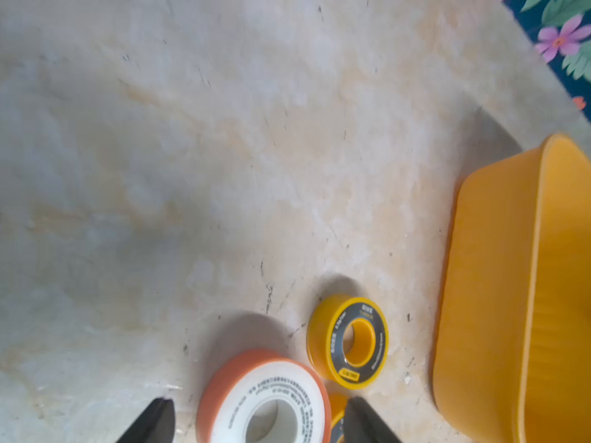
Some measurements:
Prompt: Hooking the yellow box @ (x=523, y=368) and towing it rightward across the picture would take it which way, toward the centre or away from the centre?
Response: away from the centre

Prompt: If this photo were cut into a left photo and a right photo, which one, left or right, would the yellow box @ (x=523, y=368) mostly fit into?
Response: right

